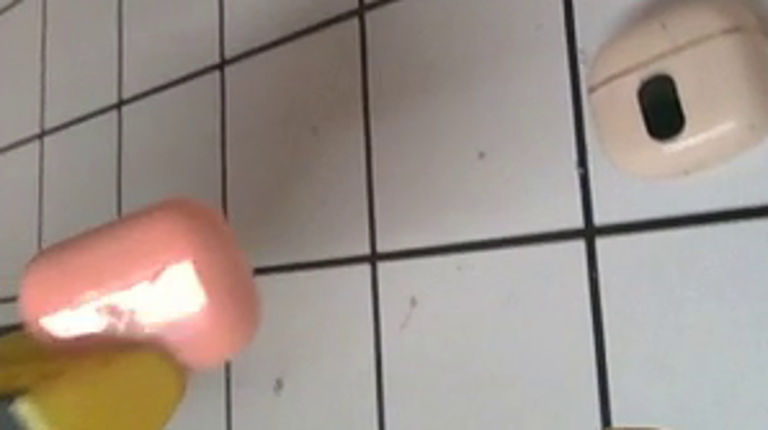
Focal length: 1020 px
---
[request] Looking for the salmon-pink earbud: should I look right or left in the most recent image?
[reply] Left
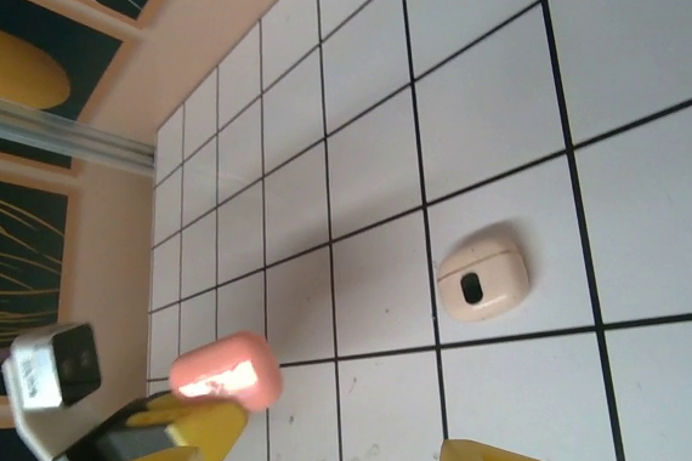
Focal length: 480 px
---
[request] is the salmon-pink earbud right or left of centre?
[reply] Left
